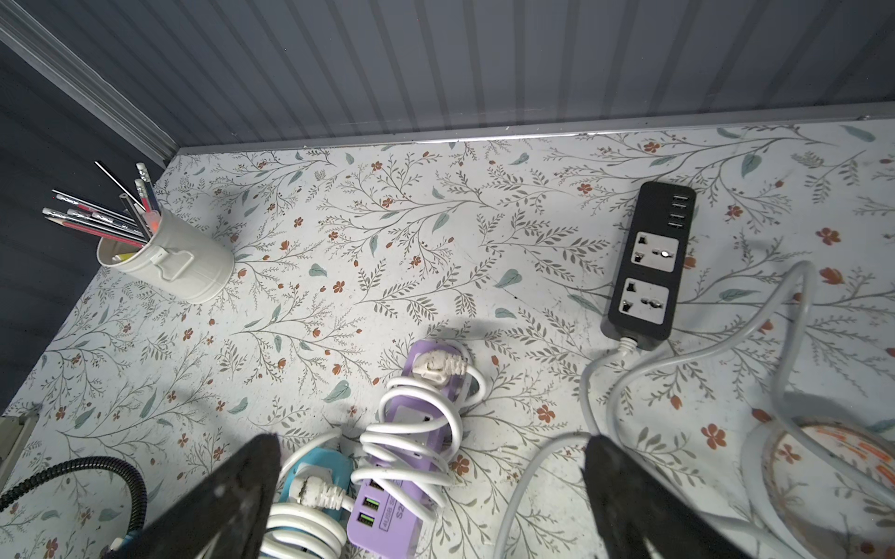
The TCP must translate sideways to align with the black power strip at (649,266), by 7.9 inches right.
Measured at the fingertips, my distance to the purple power strip at (402,460) is 6.3 inches.
Depth-wise, along the approach, the black power strip at (649,266) lies in front of the fingers by 8.1 inches.
